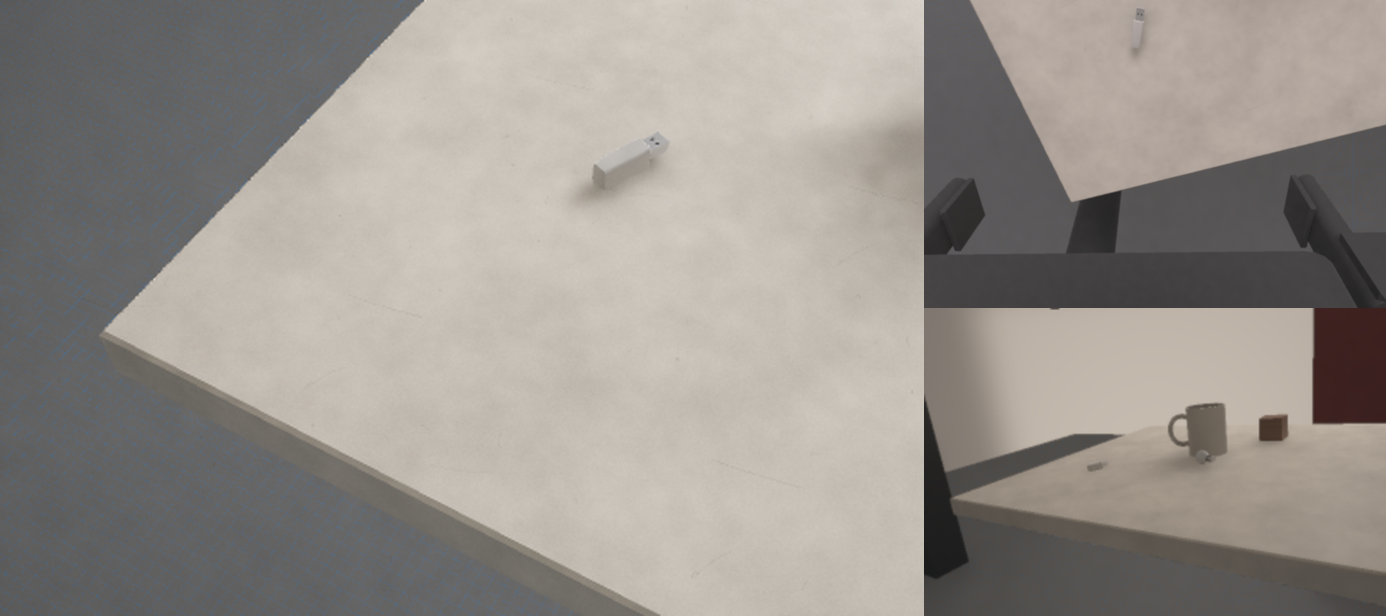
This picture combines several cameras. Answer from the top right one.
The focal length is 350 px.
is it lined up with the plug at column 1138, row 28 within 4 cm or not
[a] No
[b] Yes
b
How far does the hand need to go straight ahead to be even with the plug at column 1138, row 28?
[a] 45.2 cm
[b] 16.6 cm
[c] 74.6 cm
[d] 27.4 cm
d
